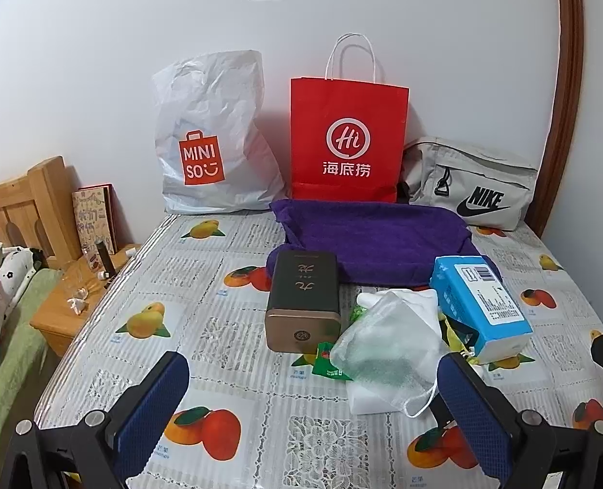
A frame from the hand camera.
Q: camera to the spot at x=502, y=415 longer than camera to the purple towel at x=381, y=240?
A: Nope.
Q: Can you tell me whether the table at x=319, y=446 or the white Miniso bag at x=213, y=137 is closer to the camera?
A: table
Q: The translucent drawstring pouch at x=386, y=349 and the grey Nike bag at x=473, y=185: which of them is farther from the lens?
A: grey Nike bag
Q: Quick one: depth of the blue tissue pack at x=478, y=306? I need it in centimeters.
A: 31.5
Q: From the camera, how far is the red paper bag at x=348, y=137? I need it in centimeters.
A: 55.8
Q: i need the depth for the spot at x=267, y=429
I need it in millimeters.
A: 246
